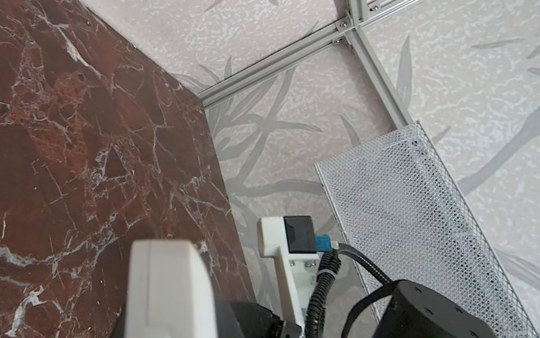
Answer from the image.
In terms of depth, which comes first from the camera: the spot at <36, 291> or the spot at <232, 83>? spot at <36, 291>
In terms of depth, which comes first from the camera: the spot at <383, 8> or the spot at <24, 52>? spot at <24, 52>
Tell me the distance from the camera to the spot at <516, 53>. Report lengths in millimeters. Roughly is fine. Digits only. 745
